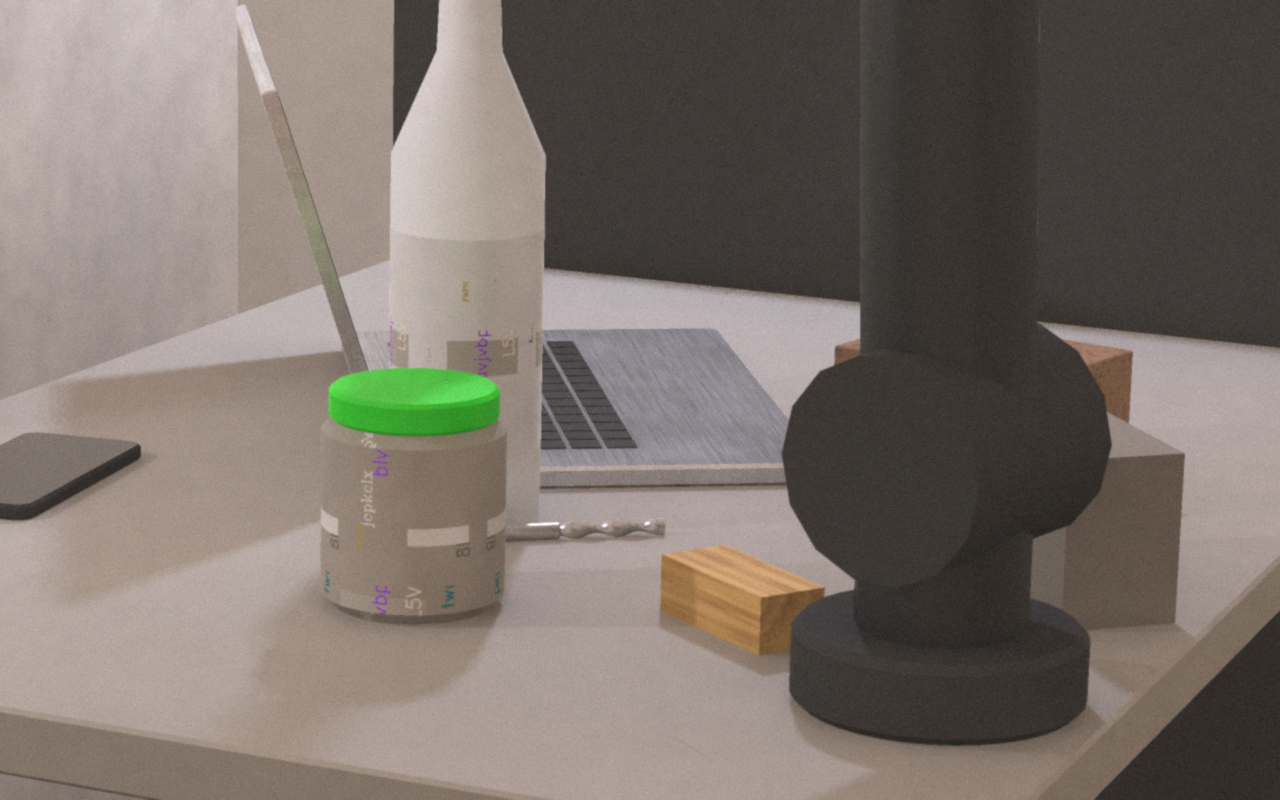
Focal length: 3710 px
In this picture, how far from the camera is the spot at pixel (182, 395)?
7.0 feet
In this picture, how far from the camera is the jar seen at (413, 496)?
5.5 feet
In this picture, how far from the camera is the phone seen at (55, 469)?
6.3 feet
In this picture, how far from the camera is the spot at pixel (522, 371)?
6.0 feet
In this picture, how far from the camera is the block seen at (735, 596)?
5.5 feet
In this picture, how far from the camera is the spot at pixel (149, 469)?
6.4 feet
